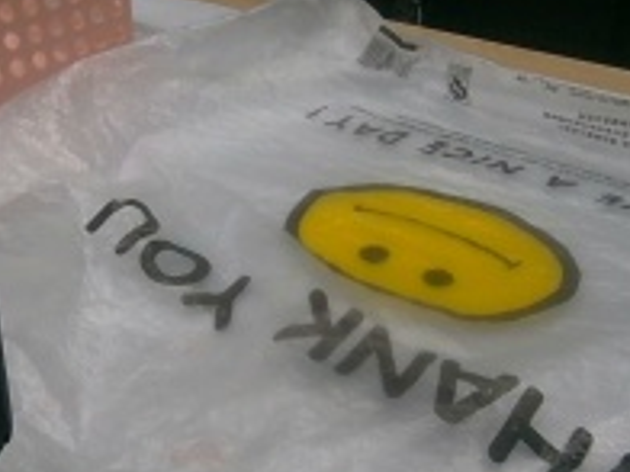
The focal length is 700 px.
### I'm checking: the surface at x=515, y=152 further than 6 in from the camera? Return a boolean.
True

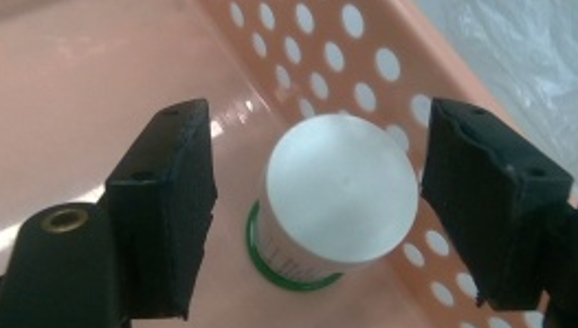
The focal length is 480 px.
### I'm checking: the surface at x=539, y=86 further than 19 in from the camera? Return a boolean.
False

